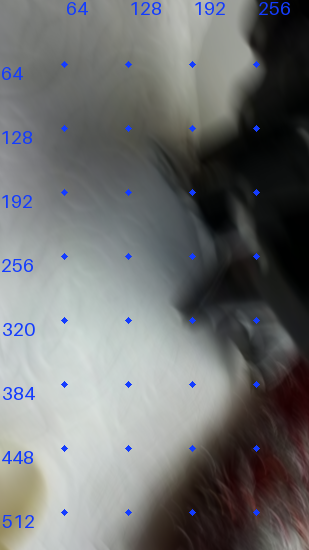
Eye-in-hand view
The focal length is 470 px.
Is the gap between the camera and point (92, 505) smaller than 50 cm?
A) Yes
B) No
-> A)
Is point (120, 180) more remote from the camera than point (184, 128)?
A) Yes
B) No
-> B)
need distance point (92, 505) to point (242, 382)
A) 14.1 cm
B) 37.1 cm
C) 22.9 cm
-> A)
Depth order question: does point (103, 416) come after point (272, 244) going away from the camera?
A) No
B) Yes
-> B)
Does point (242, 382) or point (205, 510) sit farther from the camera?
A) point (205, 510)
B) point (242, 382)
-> B)
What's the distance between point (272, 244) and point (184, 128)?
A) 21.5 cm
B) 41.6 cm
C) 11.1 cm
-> C)
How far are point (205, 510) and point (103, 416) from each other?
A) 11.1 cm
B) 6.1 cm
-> A)
